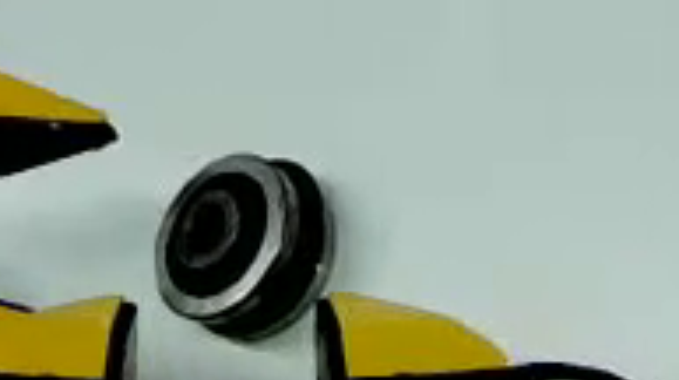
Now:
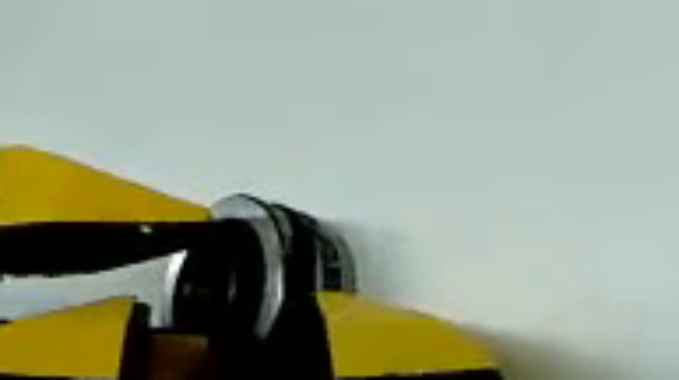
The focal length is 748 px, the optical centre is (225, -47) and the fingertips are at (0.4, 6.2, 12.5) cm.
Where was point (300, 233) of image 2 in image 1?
[295, 188]
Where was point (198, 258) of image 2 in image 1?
[197, 203]
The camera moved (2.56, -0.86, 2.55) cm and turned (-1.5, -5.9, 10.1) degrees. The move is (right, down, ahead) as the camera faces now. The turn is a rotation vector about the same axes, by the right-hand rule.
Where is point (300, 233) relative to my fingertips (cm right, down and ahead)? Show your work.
In image 1: (295, 188)
Lens distortion: noticeable, but triangulation still works here
With the camera's turn undone = (295, 188) rotated by (1.5, 5.9, -10.1) degrees = (412, 148)
Parallax in x = 412 − 300 = 112 px
Pixels from centre = 412 − 225 = 187 px
Depth = (focal length × move right − pixels from centre × move ahead) / parallax = (748 × 2.56 − 187 × 2.55) / 112 = (1914.88 − 476.85) / 112 = 1438.03 / 112 = 12.8 cm
Right of the camera ≈ 1.4 cm
Down from the camera ≈ 5.1 cm
From the fingertips = (right, down, depth) − fingertips = (1.4, 5.1, 12.8) − (0.4, 6.2, 12.5) = (1.0, -1.1, 0.3) cm
Between the fingers? maybe
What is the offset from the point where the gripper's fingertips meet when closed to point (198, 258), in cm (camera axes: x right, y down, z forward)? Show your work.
In image 1: (197, 203)
Lens distortion: noticeable, but triangulation still works here
With the camera's turn undone = (197, 203) rotated by (1.5, 5.9, -10.1) degrees = (316, 177)
Parallax in x = 316 − 198 = 118 px
Pixels from centre = 316 − 225 = 91 px
Depth = (focal length × move right − pixels from centre × move ahead) / parallax = (748 × 2.56 − 91 × 2.55) / 118 = (1914.88 − 232.05) / 118 = 1682.83 / 118 = 14.3 cm
Right of the camera ≈ -0.5 cm
Down from the camera ≈ 6.2 cm
From the fingertips = (right, down, depth) − fingertips = (-0.5, 6.2, 14.3) − (0.4, 6.2, 12.5) = (-0.9, 0.0, 1.8) cm
Between the fingers? no
